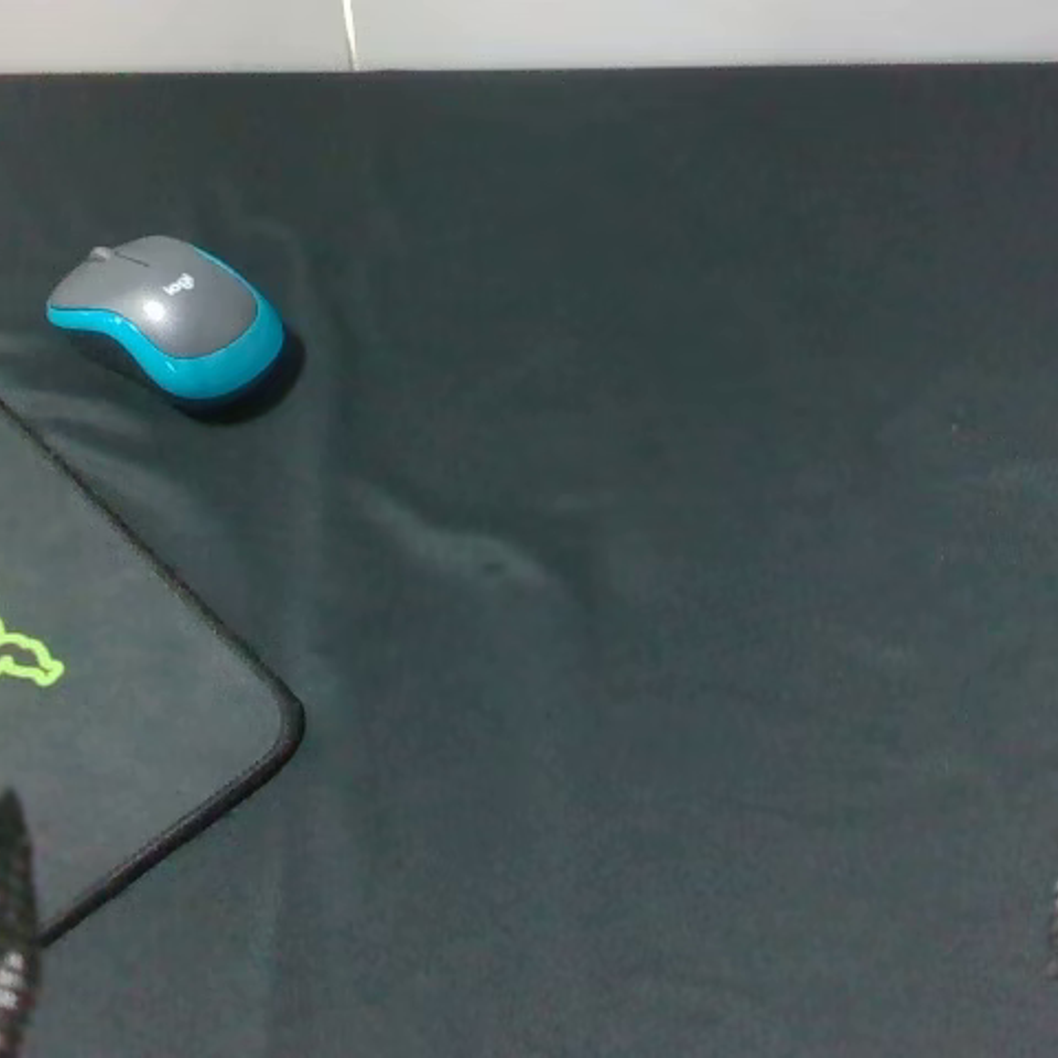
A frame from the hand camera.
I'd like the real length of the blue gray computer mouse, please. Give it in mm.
Approx. 81 millimeters
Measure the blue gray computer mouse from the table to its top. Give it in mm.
Approx. 42 millimeters
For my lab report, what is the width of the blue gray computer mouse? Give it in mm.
Approx. 52 millimeters
